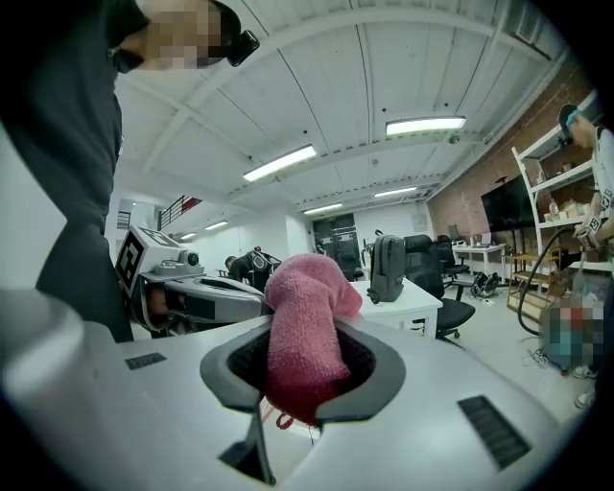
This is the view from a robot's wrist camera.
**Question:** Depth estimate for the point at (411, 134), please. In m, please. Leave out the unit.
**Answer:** 1.86

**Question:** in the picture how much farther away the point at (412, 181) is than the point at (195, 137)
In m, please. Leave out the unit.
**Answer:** 2.05

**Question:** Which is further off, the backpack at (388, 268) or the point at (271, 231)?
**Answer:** point at (271, 231)

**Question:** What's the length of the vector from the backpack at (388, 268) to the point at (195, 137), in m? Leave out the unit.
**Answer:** 2.76

